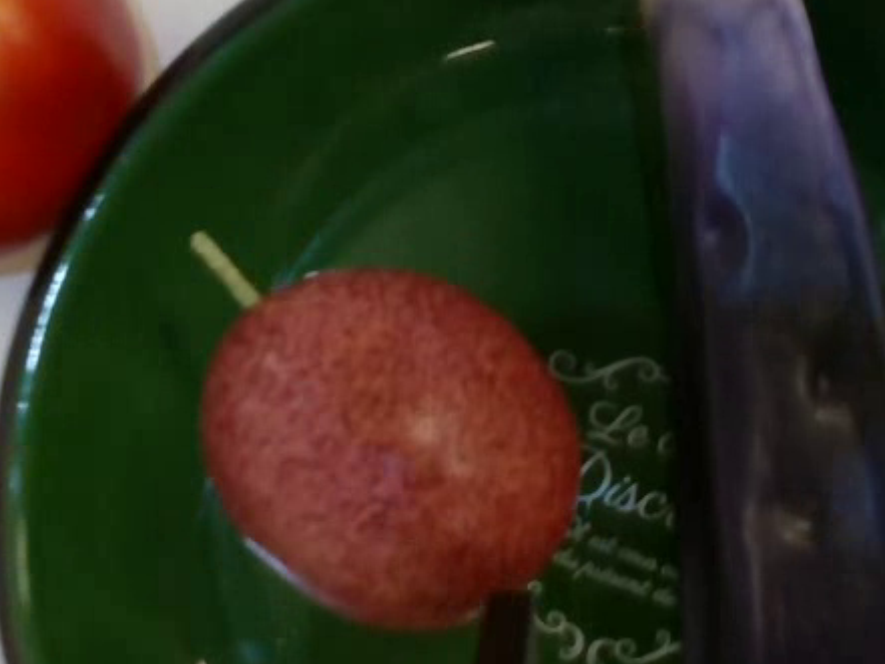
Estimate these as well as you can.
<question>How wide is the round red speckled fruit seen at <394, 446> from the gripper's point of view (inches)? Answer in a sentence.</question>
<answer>The estimated width of the round red speckled fruit seen at <394, 446> is 2.6 in.</answer>
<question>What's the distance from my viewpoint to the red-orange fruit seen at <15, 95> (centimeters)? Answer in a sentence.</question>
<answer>From the viewpoint of this photo, the red-orange fruit seen at <15, 95> is 20.5 cm away.</answer>
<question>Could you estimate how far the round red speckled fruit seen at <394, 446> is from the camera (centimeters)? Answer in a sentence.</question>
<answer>The depth of the round red speckled fruit seen at <394, 446> is 19.3 cm.</answer>
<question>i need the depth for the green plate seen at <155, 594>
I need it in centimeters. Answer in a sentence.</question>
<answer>The estimated depth of the green plate seen at <155, 594> from the camera is 24.0 cm.</answer>
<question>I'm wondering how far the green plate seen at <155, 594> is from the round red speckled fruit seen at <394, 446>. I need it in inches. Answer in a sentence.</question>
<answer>From the round red speckled fruit seen at <394, 446> to the green plate seen at <155, 594> it is 3.1 in.</answer>
